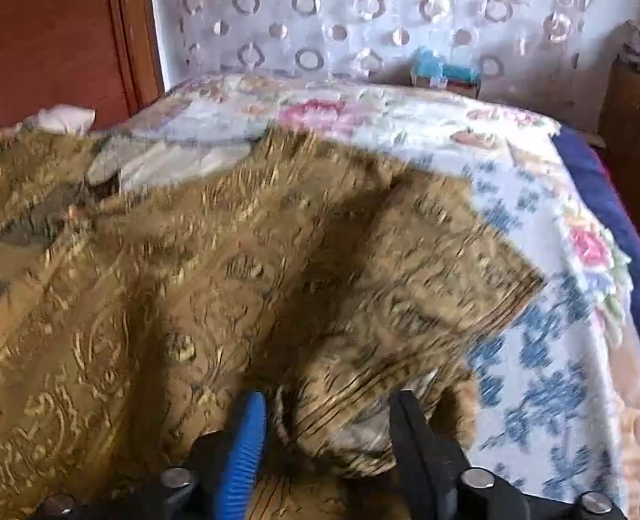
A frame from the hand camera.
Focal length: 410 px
Out of the spot at (x=483, y=370) and the spot at (x=586, y=164), closest to the camera is the spot at (x=483, y=370).
The spot at (x=229, y=103) and the spot at (x=405, y=428) are 128.5 cm apart.
The spot at (x=229, y=103) sits 121.6 cm from the camera.
From the lens, the spot at (x=572, y=180) is about 87.2 cm away.
The real-world distance between the spot at (x=483, y=370) and the spot at (x=594, y=505) is approximately 17.8 cm.
